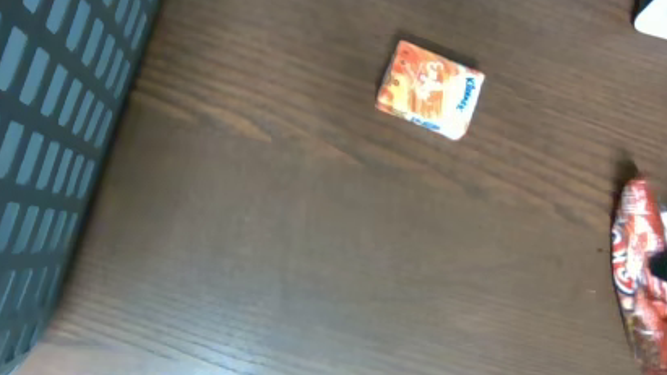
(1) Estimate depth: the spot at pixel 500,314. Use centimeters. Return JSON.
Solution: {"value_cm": 42.3}
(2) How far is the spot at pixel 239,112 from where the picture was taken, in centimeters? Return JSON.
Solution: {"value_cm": 43.8}
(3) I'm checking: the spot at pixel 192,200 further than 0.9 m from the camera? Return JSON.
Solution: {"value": false}
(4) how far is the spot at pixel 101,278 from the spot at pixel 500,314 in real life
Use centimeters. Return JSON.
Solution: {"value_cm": 31.8}
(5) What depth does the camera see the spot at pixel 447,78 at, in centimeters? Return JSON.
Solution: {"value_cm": 41.8}
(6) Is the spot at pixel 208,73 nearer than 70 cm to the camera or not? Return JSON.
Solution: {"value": true}
